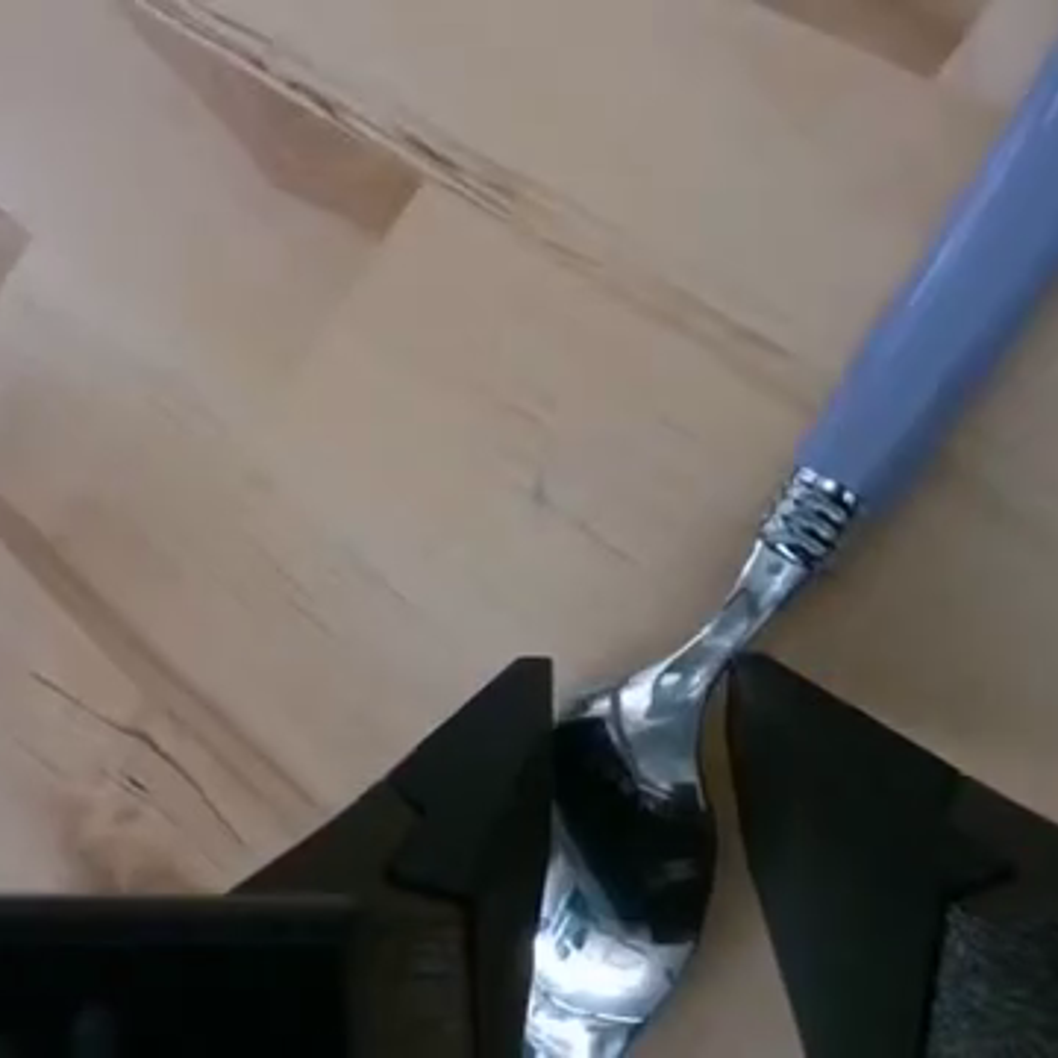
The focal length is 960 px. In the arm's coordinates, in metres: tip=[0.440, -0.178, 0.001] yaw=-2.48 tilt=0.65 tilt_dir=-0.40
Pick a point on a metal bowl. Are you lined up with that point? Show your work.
Metal bowl: pixel (612, 853)
Going straight down, the gripper lands at: (652, 703)
Offset right in the image ≈ -0.002 m
Offset up in the image ≈ -0.016 m
Image right, in the arm's axes = (cos(yaw), sin(yaw)) = (cos(-2.48), sin(-2.48)) = (-0.789, -0.614)
Image up, in the arm's axes = (-sin(yaw), cos(yaw)) = (0.614, -0.789)
Move = offset right · image right + offset up · image up = -0.002 · (-0.789, -0.614) + (-0.016) · (0.614, -0.789) = (-0.008, 0.014) m
New position = tip + move = (0.440, -0.178) + (-0.008, 0.014) = (0.432, -0.164) m
Length of the move = √((-0.008)² + 0.014²) = 0.016 m
Lined up (within 0.02 m)? 0.016 < 0.02, so yes
